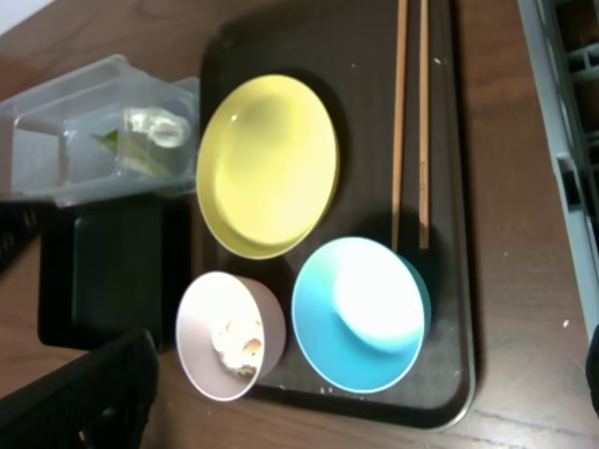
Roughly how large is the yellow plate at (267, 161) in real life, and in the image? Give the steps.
Actual size ≈ 18.3 cm
Edge pixels: (267, 75), (267, 257)
Size in pixels = 257 - 75 = 182 px
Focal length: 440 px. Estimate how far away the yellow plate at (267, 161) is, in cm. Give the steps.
Depth = focal length × actual size / size in pixels = 440 × 18.3 / 182 = 44.2 cm
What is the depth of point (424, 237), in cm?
36.0
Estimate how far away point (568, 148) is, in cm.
22.6
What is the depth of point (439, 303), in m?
0.352
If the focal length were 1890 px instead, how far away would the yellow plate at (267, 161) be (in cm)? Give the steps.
Depth = focal length × actual size / size in pixels = 1890 × 18.3 / 182 = 190.0 cm
